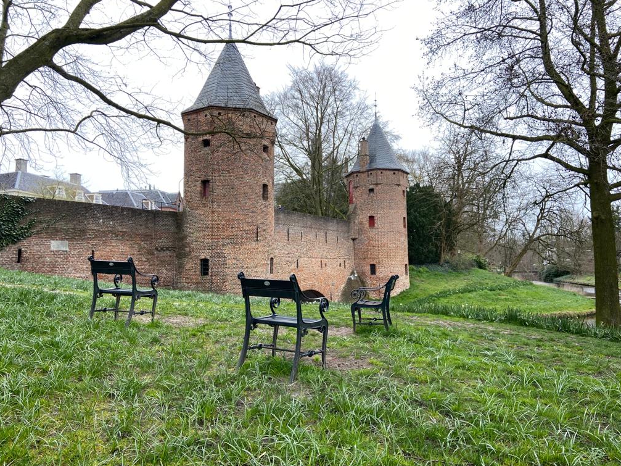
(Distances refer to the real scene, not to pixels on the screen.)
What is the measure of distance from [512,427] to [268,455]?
151 cm

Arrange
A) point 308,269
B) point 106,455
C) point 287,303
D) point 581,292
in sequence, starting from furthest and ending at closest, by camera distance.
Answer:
point 581,292 → point 308,269 → point 287,303 → point 106,455

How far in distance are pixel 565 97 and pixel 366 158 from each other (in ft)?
57.3

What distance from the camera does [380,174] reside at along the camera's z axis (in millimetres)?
25281

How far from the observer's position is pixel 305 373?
349 centimetres

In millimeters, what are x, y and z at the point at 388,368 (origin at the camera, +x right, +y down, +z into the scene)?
(699, 1210, 3810)

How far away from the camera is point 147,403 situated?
2793 mm

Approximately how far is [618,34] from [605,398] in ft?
24.5

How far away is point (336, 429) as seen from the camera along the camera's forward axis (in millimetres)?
2517

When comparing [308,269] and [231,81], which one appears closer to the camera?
[231,81]

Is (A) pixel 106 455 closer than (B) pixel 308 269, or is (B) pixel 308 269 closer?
(A) pixel 106 455

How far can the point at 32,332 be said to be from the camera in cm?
416

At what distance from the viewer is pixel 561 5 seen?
296 inches

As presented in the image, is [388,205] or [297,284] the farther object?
[388,205]

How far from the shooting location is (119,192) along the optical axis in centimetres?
3742

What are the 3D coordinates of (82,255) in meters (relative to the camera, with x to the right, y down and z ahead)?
(-7.09, 0.69, 13.30)

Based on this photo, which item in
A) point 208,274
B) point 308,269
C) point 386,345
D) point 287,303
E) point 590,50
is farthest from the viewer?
point 308,269

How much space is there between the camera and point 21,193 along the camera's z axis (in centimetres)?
3045

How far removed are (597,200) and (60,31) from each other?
381 inches

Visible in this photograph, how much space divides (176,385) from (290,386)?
2.70 ft

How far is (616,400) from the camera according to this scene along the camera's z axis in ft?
10.0

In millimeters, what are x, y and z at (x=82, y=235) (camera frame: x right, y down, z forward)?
(-7134, 76, 13347)

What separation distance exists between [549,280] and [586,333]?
3454 centimetres
